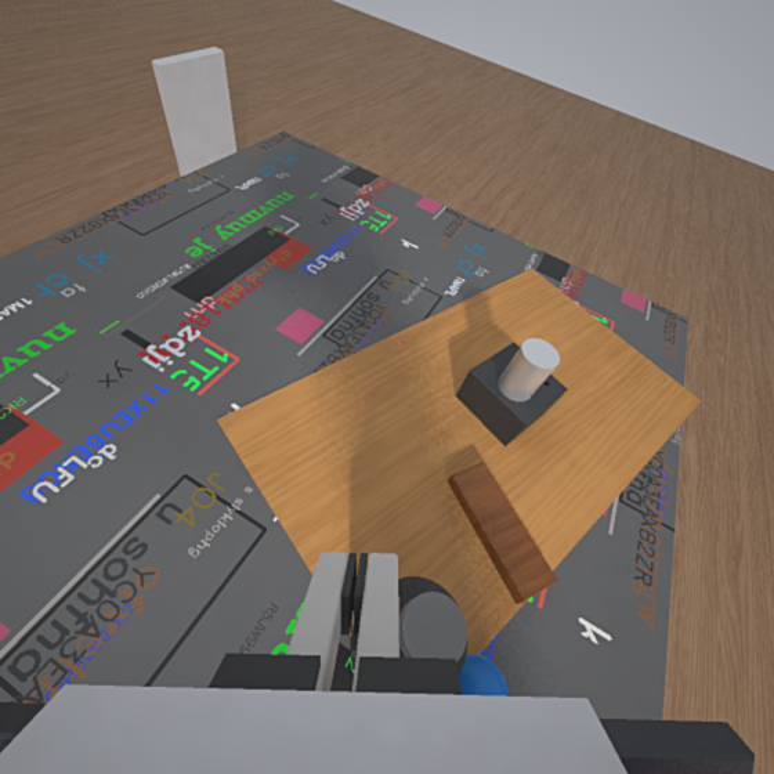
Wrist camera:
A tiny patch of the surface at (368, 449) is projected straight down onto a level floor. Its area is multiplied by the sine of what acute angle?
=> 90 degrees.
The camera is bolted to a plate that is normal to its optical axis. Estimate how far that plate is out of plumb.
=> 53 degrees.
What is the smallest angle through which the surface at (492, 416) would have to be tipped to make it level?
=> 90 degrees.
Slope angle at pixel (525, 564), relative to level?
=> 0 degrees.
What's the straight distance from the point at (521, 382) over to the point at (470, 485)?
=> 9.8 cm.
